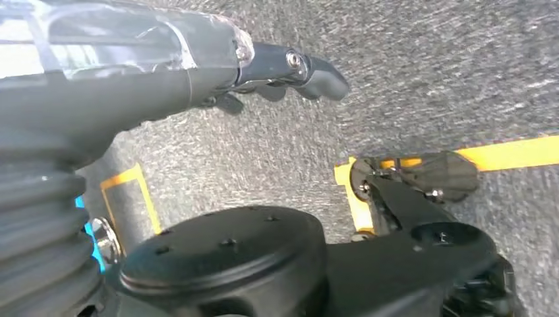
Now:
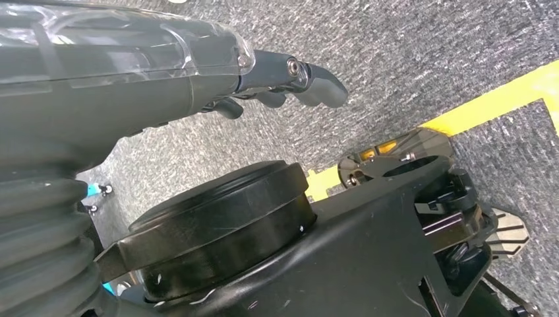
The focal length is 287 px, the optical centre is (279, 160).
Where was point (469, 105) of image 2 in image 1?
[516, 145]
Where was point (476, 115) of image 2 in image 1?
[519, 157]
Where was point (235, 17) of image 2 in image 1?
out of view
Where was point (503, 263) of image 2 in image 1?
hidden
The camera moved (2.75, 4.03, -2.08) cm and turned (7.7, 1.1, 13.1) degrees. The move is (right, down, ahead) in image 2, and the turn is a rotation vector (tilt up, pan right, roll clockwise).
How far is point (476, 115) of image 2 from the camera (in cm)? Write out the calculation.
Same point in image 1: (519, 157)
Lens distortion: small
Corrected for the turn = (519, 157) rotated by (-7.7, -1.1, -13.1) degrees = (506, 142)
Parallax in x = 506 − 476 = 30 px
Pixels from centre = 506 − 279 = 227 px
Depth = (focal length × move right − pixels from centre × move ahead) ÷ parallax = (287 × 2.75 − 227 × (-2.08)) ÷ 30 = (789.25 − (-472.16)) ÷ 30 = 1261.41 ÷ 30 = 42.0 cm
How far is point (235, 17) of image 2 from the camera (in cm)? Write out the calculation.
Same point in image 1: out of view, so can't triangulate
Depth by eye ≈ 62.2 cm
